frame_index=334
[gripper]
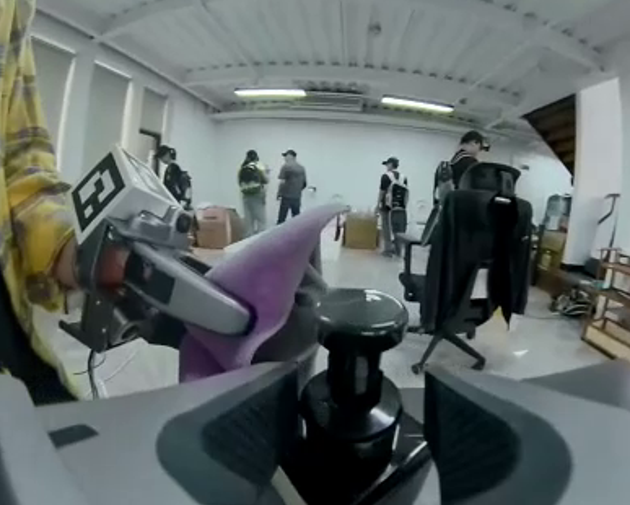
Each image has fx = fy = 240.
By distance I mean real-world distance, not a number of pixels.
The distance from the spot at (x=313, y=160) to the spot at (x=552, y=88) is 421 centimeters.
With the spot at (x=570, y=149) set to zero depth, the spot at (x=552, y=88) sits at -68 centimeters.
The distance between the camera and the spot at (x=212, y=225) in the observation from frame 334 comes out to 374 centimeters.
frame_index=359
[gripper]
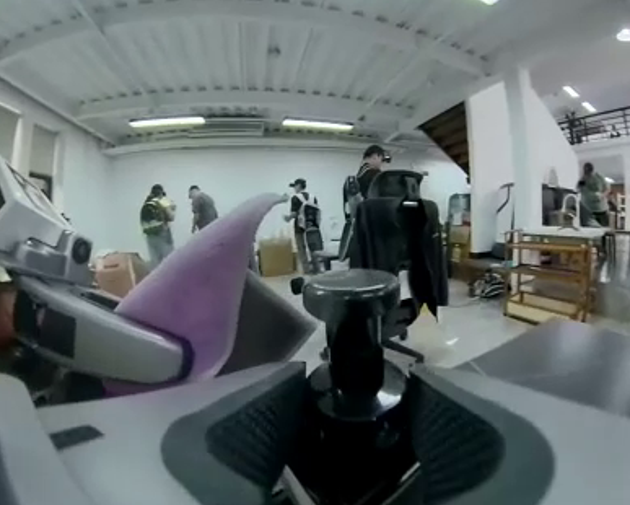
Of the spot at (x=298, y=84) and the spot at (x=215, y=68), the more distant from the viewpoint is the spot at (x=298, y=84).
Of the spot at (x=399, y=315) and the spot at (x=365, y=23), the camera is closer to the spot at (x=399, y=315).
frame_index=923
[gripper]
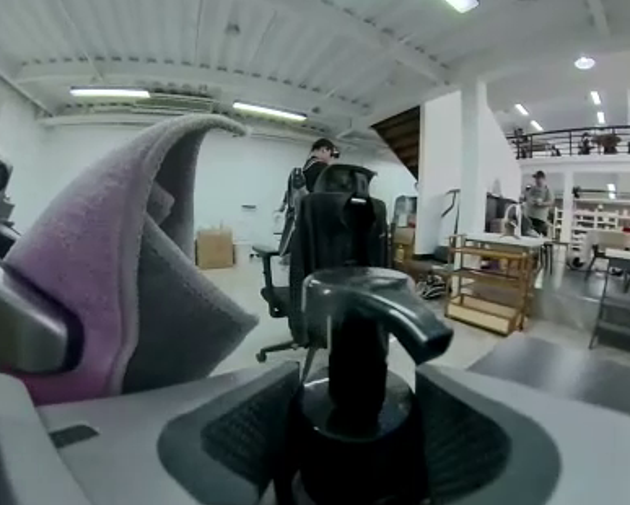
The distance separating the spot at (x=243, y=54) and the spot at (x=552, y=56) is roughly 342 centimeters.
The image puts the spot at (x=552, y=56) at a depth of 124 centimeters.
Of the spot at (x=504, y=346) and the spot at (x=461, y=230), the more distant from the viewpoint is the spot at (x=461, y=230).
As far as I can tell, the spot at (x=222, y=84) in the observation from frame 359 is 299 centimeters from the camera.
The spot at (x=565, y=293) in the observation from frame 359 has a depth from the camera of 159 centimeters.
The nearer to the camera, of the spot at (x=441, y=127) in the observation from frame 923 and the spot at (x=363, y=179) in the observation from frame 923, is the spot at (x=363, y=179) in the observation from frame 923.
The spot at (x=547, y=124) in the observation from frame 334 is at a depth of 267 centimeters.
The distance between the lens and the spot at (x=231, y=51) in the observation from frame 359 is 230 centimeters.
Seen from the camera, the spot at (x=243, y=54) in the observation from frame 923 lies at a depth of 256 centimeters.
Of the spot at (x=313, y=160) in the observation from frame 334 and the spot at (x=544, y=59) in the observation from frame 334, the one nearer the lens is the spot at (x=544, y=59) in the observation from frame 334.
